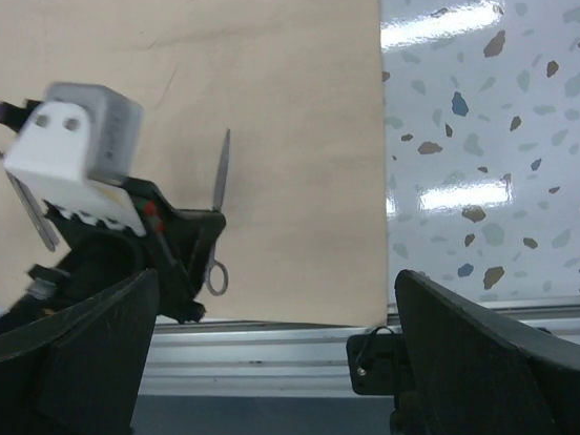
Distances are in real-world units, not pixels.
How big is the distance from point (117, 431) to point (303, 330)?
0.362 meters

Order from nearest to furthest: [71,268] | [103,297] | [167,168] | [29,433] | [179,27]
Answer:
[29,433] → [103,297] → [71,268] → [179,27] → [167,168]

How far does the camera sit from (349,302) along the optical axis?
1.427 ft

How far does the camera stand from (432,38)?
35.6cm

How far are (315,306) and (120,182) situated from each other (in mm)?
285

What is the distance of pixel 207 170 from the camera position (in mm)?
432

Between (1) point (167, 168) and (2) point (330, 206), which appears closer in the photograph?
(2) point (330, 206)

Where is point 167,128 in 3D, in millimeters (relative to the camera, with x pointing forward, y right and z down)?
(429, -128, -92)

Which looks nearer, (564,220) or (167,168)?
(564,220)

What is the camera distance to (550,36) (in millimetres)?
337

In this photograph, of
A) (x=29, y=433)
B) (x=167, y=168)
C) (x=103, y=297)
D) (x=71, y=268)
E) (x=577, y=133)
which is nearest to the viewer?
(x=29, y=433)

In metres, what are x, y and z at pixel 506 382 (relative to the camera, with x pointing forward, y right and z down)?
(0.077, 0.041, 0.031)

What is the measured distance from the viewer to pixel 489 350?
0.084m

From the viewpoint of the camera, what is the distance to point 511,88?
0.353 meters

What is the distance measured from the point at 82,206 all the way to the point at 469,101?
0.318 m

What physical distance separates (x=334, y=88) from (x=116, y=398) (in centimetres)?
33.4

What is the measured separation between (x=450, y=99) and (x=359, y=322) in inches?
9.28

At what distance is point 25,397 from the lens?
0.069m

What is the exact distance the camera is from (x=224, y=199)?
437 mm

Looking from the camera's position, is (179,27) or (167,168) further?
(167,168)

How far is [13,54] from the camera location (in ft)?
1.469

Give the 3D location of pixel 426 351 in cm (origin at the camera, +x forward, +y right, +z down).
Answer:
(11.8, 3.9, 3.8)

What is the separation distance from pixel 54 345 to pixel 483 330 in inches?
3.47
